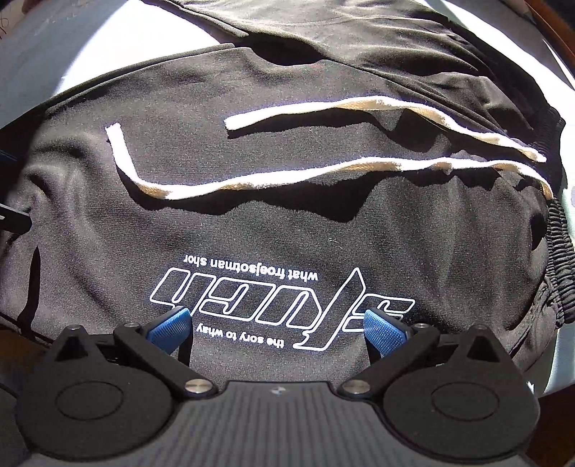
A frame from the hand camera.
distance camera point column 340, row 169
I'd say 0.155 m.
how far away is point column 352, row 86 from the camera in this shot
The camera is 0.171 m from point column 352, row 86.
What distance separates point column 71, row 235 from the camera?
0.147 m.
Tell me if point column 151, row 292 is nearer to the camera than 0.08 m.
No
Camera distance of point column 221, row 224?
Close to 0.149 m.
